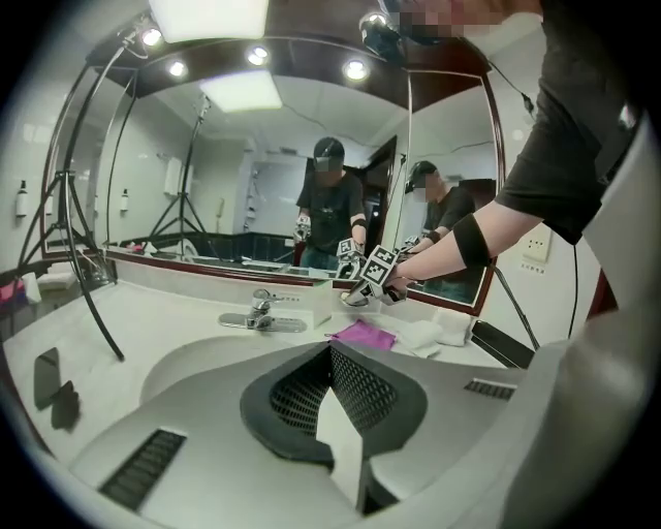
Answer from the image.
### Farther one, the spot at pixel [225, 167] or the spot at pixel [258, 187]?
the spot at pixel [258, 187]

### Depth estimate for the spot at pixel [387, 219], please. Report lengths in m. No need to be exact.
approx. 1.13 m

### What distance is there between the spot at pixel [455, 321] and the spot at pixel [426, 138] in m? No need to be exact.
approx. 1.08 m

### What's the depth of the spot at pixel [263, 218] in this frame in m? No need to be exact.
approx. 2.38 m

